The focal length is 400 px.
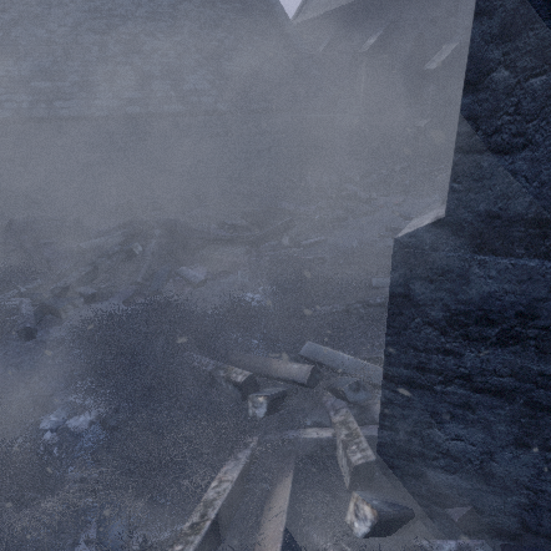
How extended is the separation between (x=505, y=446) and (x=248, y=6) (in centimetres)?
1949

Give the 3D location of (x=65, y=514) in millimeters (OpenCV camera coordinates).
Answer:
(-1479, 1682, 2677)

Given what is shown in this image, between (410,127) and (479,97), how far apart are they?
17929 millimetres

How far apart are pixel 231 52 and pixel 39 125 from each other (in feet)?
24.8

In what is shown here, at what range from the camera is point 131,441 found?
3.29 m

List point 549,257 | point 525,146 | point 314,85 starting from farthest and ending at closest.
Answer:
point 314,85
point 549,257
point 525,146

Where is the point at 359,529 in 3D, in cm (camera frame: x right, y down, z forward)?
(51, 154, 235)

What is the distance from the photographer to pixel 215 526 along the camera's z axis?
2.38 metres

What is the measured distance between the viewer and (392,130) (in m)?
18.9

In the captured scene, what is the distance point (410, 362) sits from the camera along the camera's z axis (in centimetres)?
216

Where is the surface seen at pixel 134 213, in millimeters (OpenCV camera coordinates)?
(-3693, -1577, 10377)

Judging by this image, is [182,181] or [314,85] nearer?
[182,181]

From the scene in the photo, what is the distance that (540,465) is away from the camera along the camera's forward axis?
2019 mm

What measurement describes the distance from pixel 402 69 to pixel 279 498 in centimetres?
1908

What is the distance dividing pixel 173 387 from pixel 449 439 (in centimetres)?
273

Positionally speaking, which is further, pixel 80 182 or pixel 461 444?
pixel 80 182

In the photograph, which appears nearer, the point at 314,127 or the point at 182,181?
the point at 182,181

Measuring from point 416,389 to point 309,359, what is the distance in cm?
208

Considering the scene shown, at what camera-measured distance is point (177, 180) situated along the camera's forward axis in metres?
14.5

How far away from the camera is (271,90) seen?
1465cm

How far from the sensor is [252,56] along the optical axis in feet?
52.2

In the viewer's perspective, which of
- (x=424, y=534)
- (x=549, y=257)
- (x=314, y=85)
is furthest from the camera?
(x=314, y=85)

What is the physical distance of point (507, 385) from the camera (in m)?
1.96
